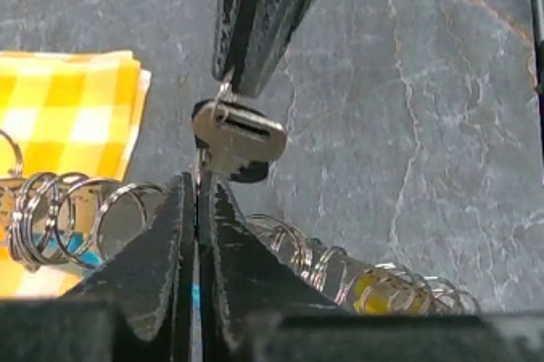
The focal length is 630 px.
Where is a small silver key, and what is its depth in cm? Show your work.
Location: (242, 137)
Opposite edges: (205, 144), (270, 121)
Apparent size = sqrt((270 - 205)**2 + (144 - 121)**2) = 69 px
Physical size ~ 1.8 cm
Distance = focal length * physical size / apparent size = 630 * 1.8 / 69 = 16.4 cm
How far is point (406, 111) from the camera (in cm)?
36.2
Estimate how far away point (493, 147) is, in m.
0.340
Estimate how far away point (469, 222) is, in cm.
31.8
